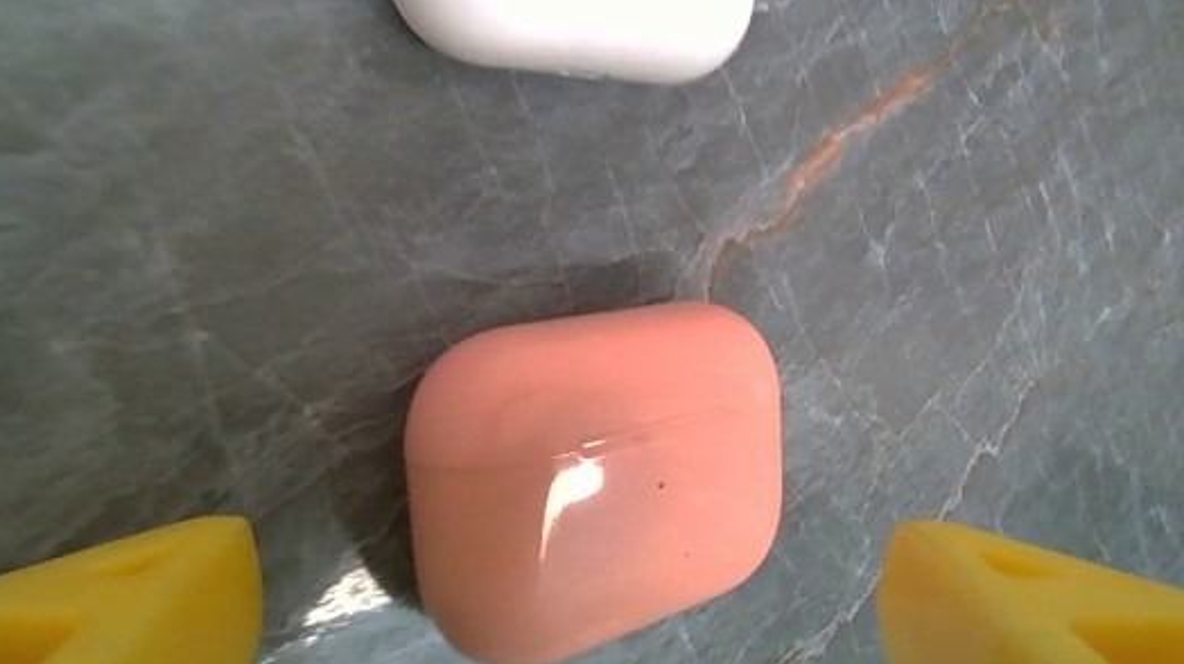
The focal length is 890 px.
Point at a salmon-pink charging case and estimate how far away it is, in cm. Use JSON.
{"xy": [593, 457], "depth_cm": 11.4}
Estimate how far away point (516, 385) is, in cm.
11.1
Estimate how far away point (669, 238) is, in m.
0.148
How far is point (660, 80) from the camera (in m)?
0.134
